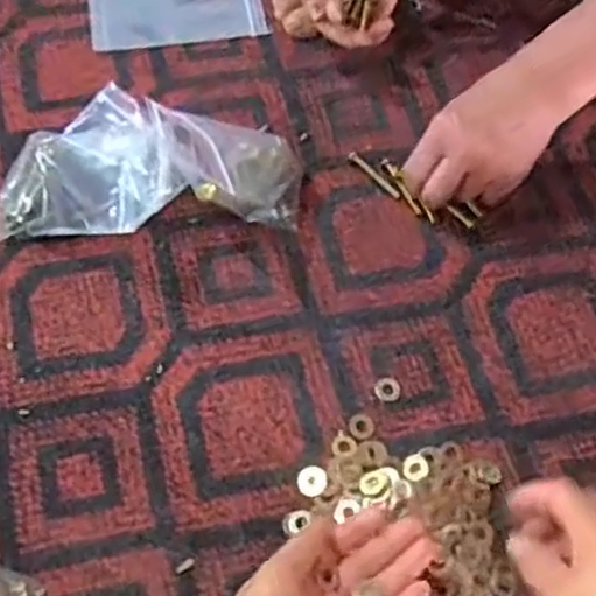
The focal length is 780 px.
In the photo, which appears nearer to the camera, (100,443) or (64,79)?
(100,443)

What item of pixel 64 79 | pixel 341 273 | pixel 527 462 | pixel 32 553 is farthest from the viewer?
pixel 64 79

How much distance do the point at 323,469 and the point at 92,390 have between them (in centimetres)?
16.5

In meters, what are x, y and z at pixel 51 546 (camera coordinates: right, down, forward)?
(-0.151, 0.153, 0.474)

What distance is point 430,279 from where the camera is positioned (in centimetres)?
57.5

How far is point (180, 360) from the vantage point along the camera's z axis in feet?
1.764

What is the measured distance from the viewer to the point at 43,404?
51.9 centimetres

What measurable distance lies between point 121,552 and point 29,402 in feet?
0.393

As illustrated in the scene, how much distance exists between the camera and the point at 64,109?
24.97 inches

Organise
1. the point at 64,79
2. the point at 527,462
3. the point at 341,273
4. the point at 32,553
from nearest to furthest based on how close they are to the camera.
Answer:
the point at 32,553 → the point at 527,462 → the point at 341,273 → the point at 64,79

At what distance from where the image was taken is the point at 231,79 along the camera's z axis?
25.67 inches

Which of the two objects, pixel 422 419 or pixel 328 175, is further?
pixel 328 175

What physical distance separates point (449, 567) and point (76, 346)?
11.30 inches

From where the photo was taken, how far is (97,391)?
525 mm

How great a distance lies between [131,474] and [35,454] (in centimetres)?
6.4

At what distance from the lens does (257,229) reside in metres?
0.589

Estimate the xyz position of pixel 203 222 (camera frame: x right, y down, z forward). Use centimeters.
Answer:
(-7.2, -5.8, 59.1)

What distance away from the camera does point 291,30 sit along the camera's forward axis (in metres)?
0.675

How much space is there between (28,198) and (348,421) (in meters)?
0.277

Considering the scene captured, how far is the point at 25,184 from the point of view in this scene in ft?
1.828

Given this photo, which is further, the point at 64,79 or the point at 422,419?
the point at 64,79

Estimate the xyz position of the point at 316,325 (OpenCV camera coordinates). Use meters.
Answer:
(0.013, 0.020, 0.557)

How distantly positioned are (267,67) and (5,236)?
25.8 centimetres
